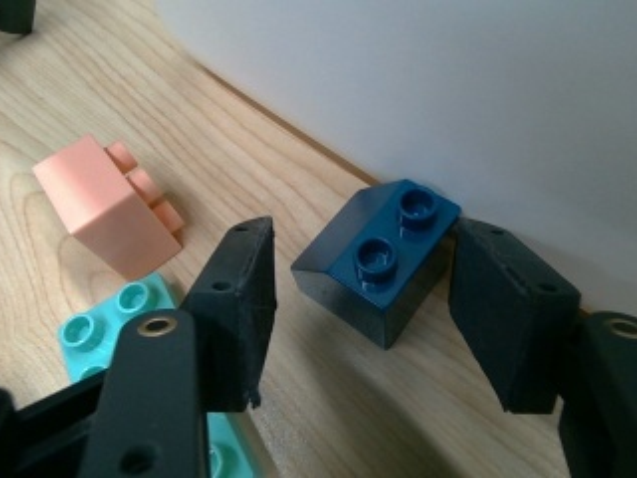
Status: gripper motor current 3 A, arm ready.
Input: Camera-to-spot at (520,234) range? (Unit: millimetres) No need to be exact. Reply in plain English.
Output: It's roughly 84 mm from the lens.
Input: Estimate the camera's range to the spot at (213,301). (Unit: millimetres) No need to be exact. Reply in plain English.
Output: 74 mm or so.
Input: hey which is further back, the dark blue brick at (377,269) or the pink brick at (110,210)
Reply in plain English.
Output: It's the pink brick.
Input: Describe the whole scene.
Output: A black two-fingered gripper reaches over a light wood-grain surface, with a dark blue toy brick between its fingers. A pink brick and a teal brick are off to the left. A large, smooth, whitish surface fills the upper right.
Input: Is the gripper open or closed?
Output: It's open.
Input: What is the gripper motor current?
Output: 3 A
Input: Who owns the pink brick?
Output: The photo can't tell me that.
